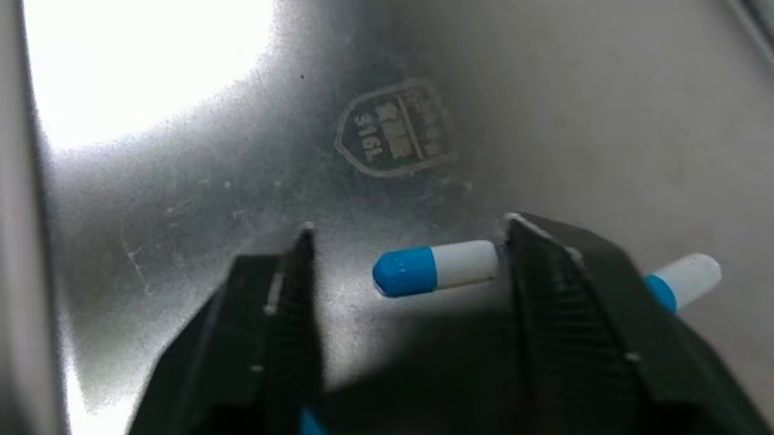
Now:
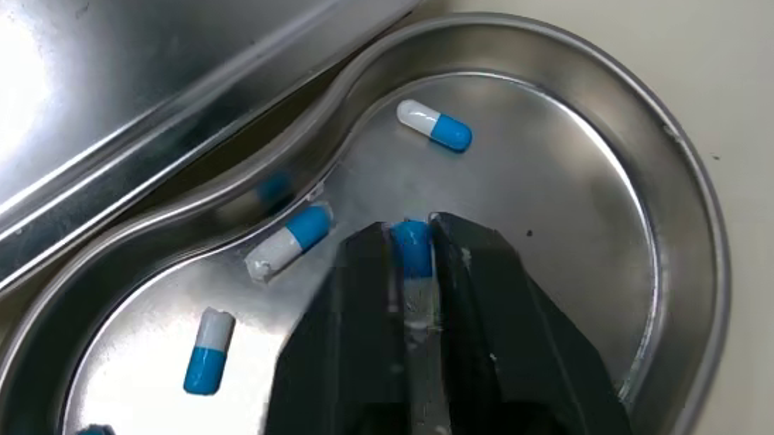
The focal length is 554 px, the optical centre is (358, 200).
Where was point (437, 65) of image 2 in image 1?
out of view
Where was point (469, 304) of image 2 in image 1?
on the gripper
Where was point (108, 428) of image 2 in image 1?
out of view
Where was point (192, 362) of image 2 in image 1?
out of view
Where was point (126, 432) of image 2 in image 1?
out of view
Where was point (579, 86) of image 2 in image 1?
out of view
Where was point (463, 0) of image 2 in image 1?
out of view
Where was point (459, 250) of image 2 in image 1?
on the gripper
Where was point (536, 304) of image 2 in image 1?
on the gripper
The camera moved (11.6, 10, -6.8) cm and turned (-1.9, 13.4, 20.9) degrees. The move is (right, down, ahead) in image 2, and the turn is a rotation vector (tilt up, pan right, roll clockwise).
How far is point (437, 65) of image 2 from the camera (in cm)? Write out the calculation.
Same point in image 1: out of view, so can't triangulate
Estimated depth ≈ 15.2 cm
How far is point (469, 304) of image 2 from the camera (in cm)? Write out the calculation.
Same point in image 1: it moves with the camera, so can't triangulate
Estimated depth ≈ 7.3 cm
